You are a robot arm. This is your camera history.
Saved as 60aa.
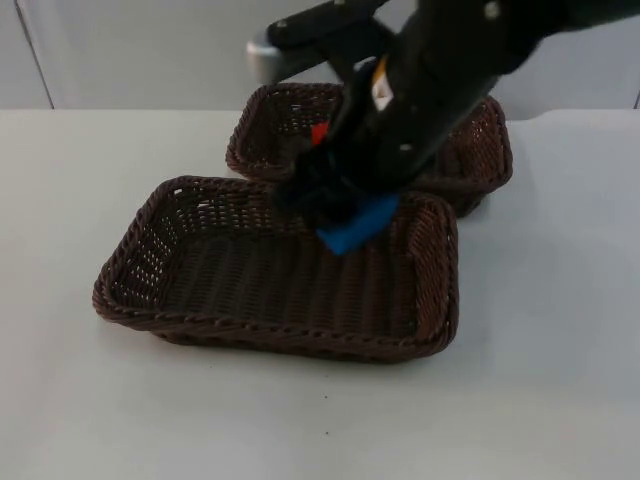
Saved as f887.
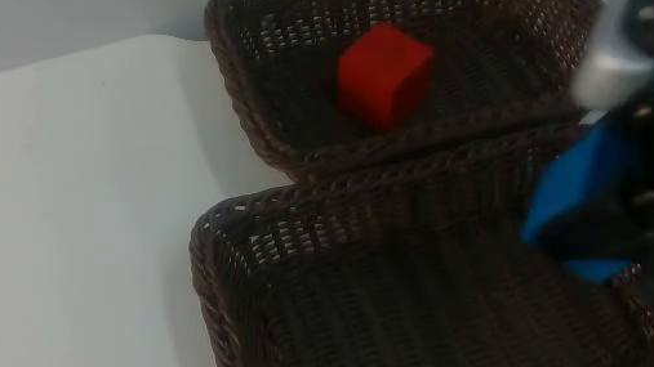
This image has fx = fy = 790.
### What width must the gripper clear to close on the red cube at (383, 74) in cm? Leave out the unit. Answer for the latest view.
7.1

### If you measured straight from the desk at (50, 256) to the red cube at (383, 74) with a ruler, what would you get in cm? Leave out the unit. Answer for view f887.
26.4

